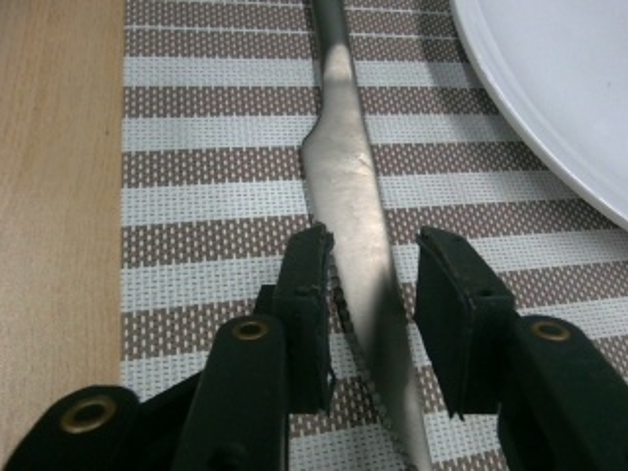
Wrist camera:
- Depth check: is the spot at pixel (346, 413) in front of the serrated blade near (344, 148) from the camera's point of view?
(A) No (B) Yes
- (B)
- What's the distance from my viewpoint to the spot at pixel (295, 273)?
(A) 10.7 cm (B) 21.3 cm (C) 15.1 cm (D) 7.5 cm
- (D)
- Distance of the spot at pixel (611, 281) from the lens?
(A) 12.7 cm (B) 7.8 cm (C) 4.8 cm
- (A)
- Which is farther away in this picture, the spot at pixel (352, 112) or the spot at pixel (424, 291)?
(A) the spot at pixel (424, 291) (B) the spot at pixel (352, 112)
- (B)
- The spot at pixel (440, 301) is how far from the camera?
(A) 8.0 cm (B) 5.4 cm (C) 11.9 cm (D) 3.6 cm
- (A)
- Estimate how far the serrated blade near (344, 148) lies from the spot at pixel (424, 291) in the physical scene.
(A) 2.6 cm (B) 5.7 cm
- (B)
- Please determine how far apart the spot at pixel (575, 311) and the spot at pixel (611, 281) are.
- 1.8 cm
